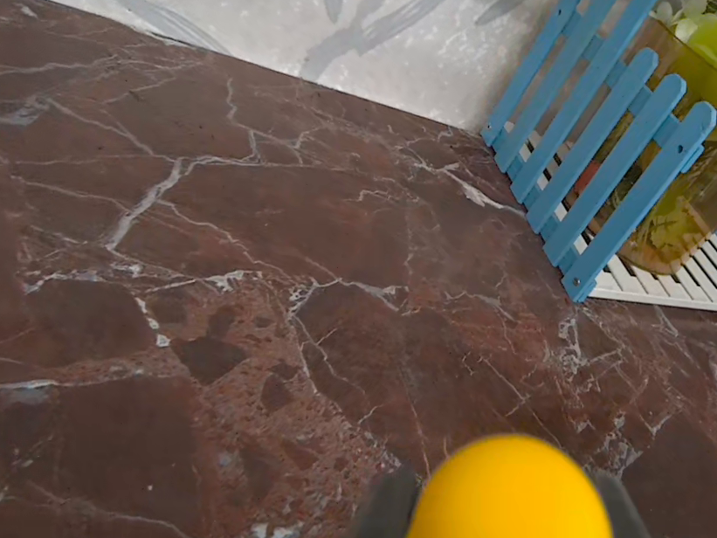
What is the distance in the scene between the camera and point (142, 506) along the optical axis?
0.245 meters

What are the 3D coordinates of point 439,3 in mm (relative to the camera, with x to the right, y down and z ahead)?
(74, -228, 514)

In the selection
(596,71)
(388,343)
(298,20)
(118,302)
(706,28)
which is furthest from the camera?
(298,20)

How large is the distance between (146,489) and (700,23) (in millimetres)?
434

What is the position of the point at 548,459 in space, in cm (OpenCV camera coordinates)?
(2.5, 2.3, 7.6)

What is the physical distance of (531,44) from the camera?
557 millimetres

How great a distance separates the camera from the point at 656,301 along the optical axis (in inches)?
18.42

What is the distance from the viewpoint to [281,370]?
0.303 m

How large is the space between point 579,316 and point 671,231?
123mm

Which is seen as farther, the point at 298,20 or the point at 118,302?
the point at 298,20

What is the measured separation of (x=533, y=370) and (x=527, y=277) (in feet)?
0.283

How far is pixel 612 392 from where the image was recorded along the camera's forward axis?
1.259ft

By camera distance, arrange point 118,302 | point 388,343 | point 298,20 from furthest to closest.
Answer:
point 298,20 > point 388,343 > point 118,302

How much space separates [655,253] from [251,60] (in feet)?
1.259

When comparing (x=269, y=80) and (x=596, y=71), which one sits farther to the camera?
(x=269, y=80)

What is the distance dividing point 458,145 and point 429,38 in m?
0.100

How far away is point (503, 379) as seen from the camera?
355mm

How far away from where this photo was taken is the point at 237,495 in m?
0.258

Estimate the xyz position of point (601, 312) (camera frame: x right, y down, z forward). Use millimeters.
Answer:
(191, 33, 443)

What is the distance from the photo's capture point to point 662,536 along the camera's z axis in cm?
31.9

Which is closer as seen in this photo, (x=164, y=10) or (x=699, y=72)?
(x=699, y=72)

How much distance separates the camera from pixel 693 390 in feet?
1.388

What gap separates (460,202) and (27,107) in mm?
282
